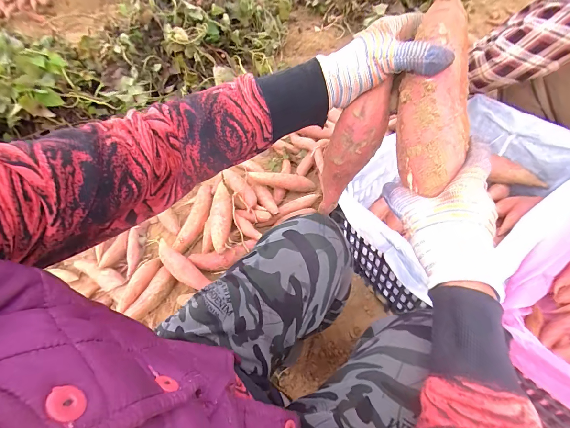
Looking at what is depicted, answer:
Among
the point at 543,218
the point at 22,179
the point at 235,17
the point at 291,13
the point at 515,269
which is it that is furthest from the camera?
the point at 291,13

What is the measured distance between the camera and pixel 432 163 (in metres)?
0.285

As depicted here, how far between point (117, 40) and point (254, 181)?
967mm

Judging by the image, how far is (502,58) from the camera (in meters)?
0.616

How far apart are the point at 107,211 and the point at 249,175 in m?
0.684

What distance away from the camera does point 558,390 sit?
43.8cm

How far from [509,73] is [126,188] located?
0.740m

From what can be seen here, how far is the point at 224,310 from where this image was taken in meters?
0.391

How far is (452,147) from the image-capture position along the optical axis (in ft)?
0.932

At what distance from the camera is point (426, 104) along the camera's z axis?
0.287m

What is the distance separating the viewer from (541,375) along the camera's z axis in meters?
0.444

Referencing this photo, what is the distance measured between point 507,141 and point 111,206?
2.989 feet

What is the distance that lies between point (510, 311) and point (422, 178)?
334 mm

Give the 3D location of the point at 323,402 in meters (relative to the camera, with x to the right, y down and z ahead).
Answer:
(0.043, 0.211, 0.338)

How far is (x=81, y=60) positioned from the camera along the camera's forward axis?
133.0cm

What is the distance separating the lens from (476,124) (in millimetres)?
811

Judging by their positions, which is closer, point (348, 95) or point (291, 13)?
point (348, 95)

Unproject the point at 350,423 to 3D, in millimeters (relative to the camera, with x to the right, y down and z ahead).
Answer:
(62, 199, 287)

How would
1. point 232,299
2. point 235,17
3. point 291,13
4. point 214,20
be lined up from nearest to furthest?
point 232,299
point 214,20
point 235,17
point 291,13

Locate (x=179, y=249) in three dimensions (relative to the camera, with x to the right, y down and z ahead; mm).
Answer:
(-305, 101, 866)

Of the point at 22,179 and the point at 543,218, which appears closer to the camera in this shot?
the point at 22,179

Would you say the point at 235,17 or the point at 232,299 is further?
the point at 235,17

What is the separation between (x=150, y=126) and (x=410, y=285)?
0.509 meters
